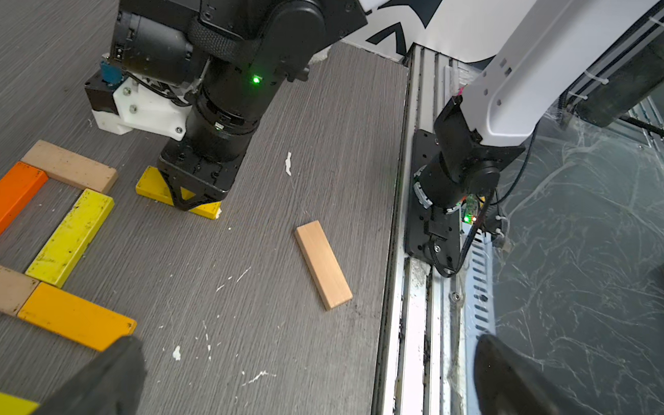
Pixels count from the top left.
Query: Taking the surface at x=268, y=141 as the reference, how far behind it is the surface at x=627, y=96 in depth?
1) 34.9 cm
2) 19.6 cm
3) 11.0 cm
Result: 2) 19.6 cm
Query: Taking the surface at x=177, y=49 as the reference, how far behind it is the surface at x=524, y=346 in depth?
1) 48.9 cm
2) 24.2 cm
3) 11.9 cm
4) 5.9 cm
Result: 2) 24.2 cm
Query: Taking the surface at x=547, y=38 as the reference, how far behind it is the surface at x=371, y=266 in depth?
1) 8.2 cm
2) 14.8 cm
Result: 2) 14.8 cm
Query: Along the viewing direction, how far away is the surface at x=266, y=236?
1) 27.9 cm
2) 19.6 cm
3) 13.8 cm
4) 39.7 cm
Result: 4) 39.7 cm
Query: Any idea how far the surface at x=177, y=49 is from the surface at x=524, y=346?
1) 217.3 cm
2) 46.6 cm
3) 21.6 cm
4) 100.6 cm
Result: 2) 46.6 cm
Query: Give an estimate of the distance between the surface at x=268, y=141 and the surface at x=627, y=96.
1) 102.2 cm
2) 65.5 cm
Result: 2) 65.5 cm
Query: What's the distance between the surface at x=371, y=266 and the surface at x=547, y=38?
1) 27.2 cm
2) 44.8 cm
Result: 1) 27.2 cm
